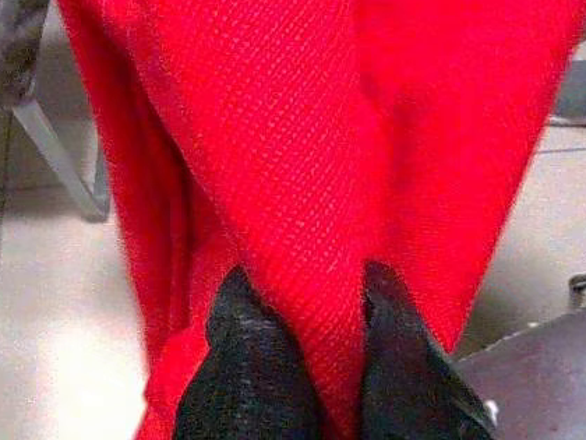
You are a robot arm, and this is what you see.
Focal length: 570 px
Pixel x=251, y=281 appears at a camera distance of 7 centimeters.
Measured point to point, pixel x=45, y=394 and pixel x=261, y=252 are 84 centimeters apart.
The z-distance from the camera to pixel x=242, y=125 is 7 centimeters.
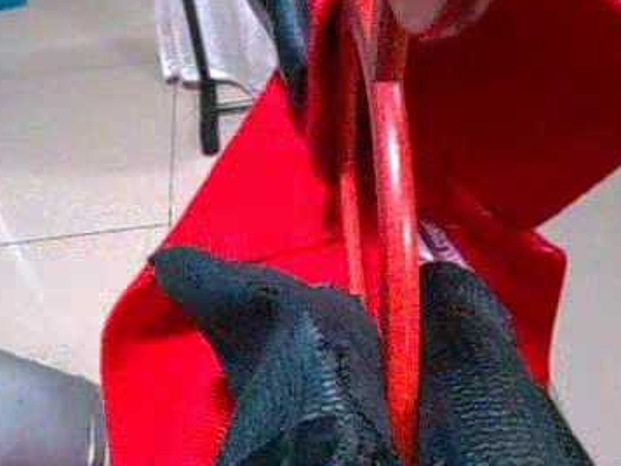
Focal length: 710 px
Pixel x=540, y=449 appears at a camera distance of 6 centimeters.
Measured point to point, pixel x=202, y=256 and pixel x=458, y=338 are 5 centimeters apart.
The z-distance from the camera to pixel x=136, y=291 is 15 centimeters.
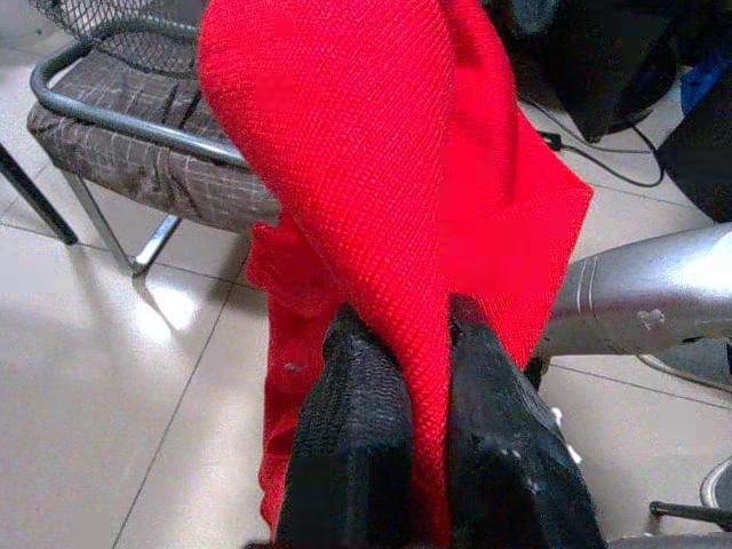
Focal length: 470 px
Pixel x=103, y=451 appears at a camera distance of 80 centimeters.
Measured point to point, pixel x=540, y=313 and pixel x=161, y=496 are 86 centimeters apart.
The z-distance from the camera to pixel x=540, y=313 is 11 centimeters.
